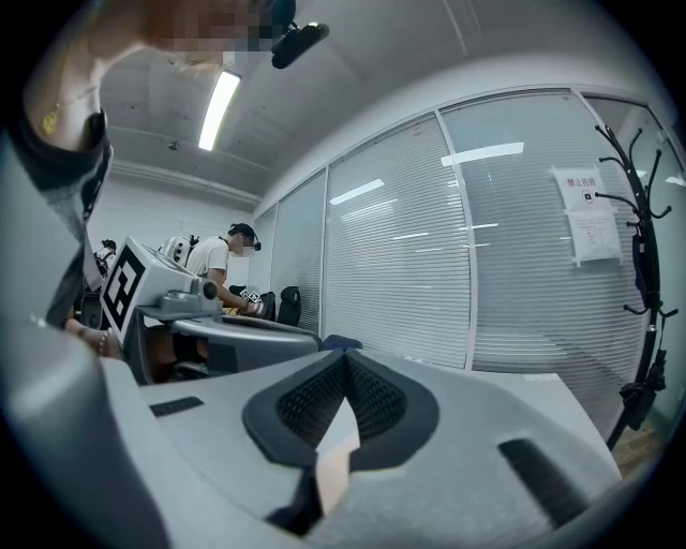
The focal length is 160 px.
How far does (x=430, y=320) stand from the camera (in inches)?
30.50

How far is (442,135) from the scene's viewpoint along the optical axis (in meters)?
0.767

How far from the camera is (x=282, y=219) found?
2.017 metres

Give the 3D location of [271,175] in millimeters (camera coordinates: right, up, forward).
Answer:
(-1352, 1721, 2588)

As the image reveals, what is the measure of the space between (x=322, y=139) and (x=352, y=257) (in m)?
1.577

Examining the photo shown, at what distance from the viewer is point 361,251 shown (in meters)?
1.118

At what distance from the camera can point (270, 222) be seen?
2299mm

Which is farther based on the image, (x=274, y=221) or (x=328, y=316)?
(x=274, y=221)

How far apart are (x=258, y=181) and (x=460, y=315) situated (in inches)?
156.28

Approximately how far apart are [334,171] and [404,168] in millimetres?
737

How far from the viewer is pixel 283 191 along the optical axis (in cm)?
210.6

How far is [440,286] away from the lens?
76.3 cm

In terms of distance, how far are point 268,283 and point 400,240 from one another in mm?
1858

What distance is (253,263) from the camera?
2.650 metres

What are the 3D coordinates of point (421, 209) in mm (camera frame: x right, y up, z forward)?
(453, 343, 860)

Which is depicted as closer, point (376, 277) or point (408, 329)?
point (408, 329)

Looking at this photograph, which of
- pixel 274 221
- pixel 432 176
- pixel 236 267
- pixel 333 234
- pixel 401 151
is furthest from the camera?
pixel 236 267

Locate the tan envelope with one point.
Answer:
(330, 472)
